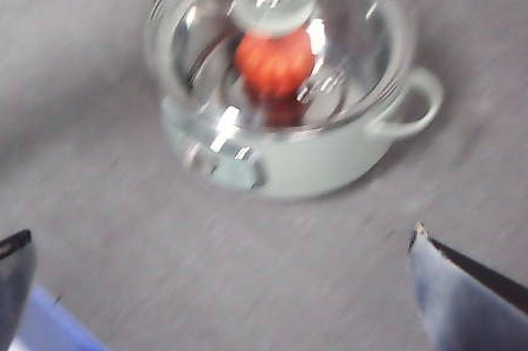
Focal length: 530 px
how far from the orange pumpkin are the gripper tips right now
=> 0.392 meters
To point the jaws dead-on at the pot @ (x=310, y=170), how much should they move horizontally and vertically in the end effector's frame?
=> 0.077 meters to the right and 0.122 meters down
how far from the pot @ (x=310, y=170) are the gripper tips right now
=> 0.346 meters
